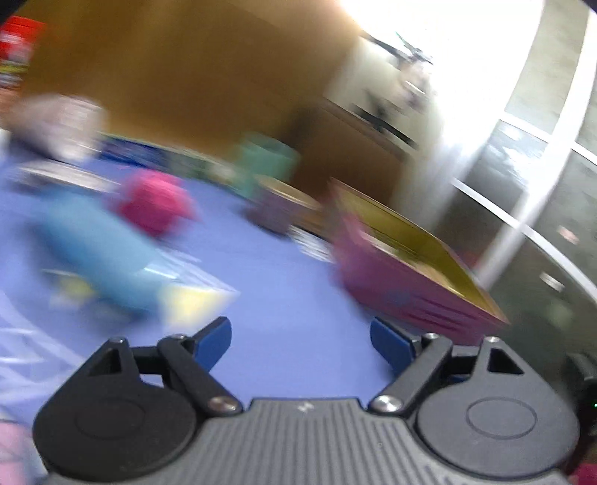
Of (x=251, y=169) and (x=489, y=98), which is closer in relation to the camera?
(x=251, y=169)

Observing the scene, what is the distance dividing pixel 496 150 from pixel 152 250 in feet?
2.756

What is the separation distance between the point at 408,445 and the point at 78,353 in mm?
161

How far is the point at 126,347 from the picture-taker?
80 mm

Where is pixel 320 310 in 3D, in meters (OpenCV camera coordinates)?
(0.014, 0.053, 0.269)

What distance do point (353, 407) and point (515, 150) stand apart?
0.828 m

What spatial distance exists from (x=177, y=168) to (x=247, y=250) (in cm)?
20.8

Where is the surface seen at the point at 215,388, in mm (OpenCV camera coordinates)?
(-24, 35, 65)

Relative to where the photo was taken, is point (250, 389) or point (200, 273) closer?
point (250, 389)

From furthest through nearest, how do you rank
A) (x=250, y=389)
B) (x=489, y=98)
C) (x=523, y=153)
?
(x=489, y=98), (x=523, y=153), (x=250, y=389)

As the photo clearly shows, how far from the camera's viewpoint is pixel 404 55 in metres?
0.489

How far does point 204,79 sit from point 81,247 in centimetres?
38.9

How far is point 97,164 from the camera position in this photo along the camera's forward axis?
11.40 inches

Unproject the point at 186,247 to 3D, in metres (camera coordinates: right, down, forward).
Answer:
(-0.115, -0.009, 0.248)

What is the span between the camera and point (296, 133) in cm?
51.1

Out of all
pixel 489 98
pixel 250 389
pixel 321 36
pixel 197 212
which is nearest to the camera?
pixel 250 389

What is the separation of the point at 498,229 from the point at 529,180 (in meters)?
0.166

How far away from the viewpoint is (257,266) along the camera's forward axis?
0.282 metres

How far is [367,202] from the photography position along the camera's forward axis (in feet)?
1.890

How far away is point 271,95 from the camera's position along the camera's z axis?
0.456 metres

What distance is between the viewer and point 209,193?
38.6 cm

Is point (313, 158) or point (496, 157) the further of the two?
point (496, 157)

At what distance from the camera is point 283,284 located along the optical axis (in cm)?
27.7
